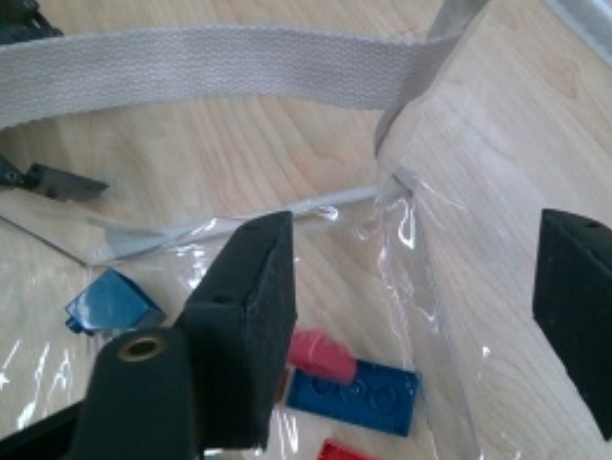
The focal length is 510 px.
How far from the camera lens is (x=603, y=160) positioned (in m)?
0.30

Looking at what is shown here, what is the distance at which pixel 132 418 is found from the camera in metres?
0.06

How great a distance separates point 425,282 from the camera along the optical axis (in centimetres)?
28.7

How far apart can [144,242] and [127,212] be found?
27mm

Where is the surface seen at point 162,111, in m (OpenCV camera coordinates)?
(-0.092, -0.078, 0.346)

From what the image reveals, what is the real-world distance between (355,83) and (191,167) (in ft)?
0.62

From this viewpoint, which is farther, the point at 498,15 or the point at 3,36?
the point at 498,15

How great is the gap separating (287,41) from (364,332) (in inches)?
6.82

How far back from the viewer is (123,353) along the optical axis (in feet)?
0.23

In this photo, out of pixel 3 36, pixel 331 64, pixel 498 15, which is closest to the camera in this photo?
pixel 331 64

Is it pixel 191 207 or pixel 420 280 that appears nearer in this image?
pixel 420 280

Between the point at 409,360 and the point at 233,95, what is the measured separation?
0.17 m

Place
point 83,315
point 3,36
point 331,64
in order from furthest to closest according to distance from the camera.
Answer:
1. point 3,36
2. point 83,315
3. point 331,64

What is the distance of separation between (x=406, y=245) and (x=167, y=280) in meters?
0.14

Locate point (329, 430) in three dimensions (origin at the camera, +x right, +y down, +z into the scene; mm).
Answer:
(13, 104, 269)

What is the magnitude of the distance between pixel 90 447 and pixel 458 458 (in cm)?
24.5

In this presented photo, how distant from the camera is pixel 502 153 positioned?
0.31 m

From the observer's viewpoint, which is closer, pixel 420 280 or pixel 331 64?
pixel 331 64

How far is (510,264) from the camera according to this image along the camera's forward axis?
0.934 ft

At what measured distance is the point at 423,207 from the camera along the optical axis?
0.989ft

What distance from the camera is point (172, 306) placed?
30.1 cm

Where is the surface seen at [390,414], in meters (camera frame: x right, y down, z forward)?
(0.044, 0.094, 0.260)

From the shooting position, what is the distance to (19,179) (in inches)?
11.48
